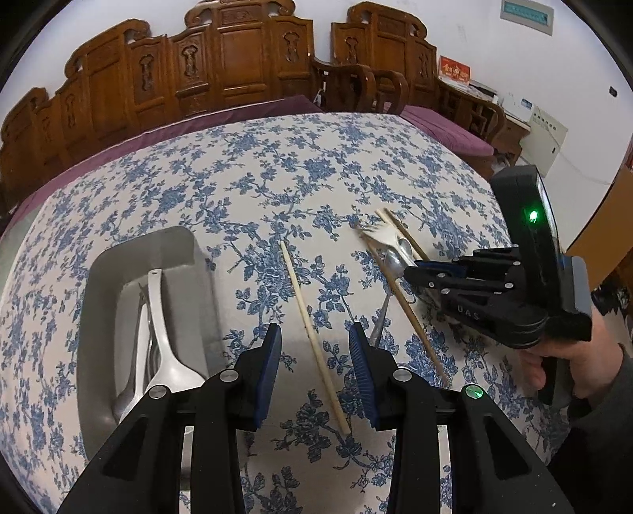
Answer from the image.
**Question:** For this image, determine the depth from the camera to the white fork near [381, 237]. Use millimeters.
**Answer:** 246 mm.

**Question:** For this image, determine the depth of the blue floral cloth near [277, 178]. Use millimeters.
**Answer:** 336 mm.

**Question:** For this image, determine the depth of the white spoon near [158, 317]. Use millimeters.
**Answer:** 171 mm.

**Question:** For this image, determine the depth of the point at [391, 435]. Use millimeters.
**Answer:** 150 mm.

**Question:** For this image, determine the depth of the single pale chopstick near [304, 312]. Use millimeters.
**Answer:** 209 mm.

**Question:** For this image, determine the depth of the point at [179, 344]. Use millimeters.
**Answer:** 182 mm.

